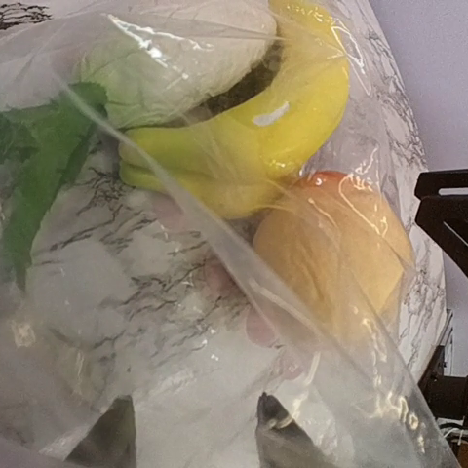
Measured at the fingertips, my distance to the banana located at (232, 156) is 85 millimeters.
